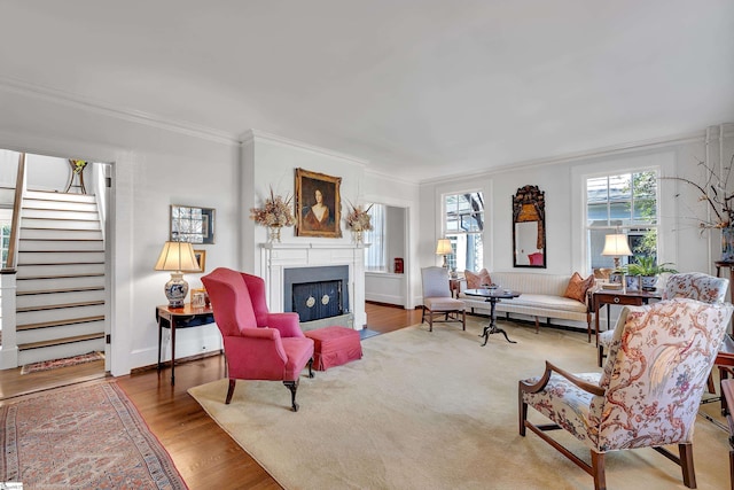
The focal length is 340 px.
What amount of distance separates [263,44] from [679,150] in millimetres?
5316

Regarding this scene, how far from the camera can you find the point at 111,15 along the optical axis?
2.07m

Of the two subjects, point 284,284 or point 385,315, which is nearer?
point 284,284

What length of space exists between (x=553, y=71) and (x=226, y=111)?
3.12 m

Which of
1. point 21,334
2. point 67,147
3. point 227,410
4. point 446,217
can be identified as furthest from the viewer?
point 446,217

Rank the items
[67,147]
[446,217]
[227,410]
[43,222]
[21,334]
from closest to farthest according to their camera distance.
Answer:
1. [227,410]
2. [67,147]
3. [21,334]
4. [43,222]
5. [446,217]

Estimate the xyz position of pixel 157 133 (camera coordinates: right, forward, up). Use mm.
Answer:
(-2284, 3664, 1214)

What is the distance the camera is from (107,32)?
2.24 meters

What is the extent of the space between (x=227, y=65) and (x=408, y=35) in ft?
4.73

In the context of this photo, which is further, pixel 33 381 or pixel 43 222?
pixel 43 222

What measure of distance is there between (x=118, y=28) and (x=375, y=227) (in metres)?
6.12

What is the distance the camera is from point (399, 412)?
2609 mm

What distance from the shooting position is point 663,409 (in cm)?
164

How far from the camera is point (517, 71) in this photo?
277cm

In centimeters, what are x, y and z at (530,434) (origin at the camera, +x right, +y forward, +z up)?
(111, 228, -128)

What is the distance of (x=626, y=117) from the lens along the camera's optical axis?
379 cm

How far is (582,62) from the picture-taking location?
2633mm

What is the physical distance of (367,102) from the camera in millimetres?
3342

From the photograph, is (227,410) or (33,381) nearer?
(227,410)

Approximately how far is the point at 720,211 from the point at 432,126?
3.72m

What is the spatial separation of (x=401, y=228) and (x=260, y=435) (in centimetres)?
561

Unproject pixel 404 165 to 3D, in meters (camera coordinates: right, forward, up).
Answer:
(0.65, 5.82, 1.37)

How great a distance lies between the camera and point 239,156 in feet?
14.3
